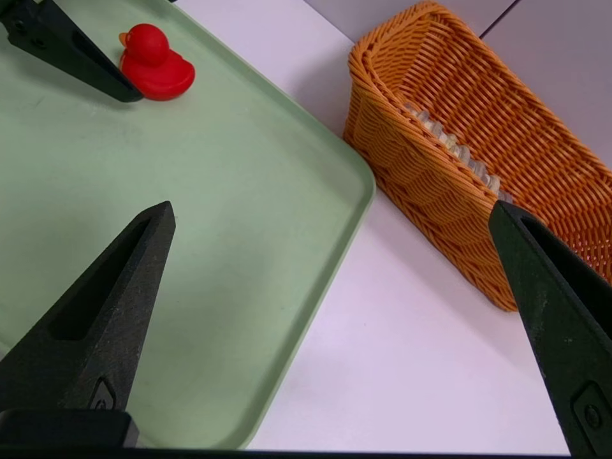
Looking at this photo, what's the depth of pixel (291, 403)? 0.246 m
Estimate the camera's range to pixel (322, 269). 0.298 m
From the camera's point of view, is pixel (566, 154) more than 0.7 m away? No
Let me check the distance from pixel (204, 296) to pixel (232, 72). 0.198 m
Find the depth of pixel (127, 305). 0.081 m
Please report the distance between the lens and pixel (232, 72). 0.346 m
distance camera pixel (204, 296) 0.248 m
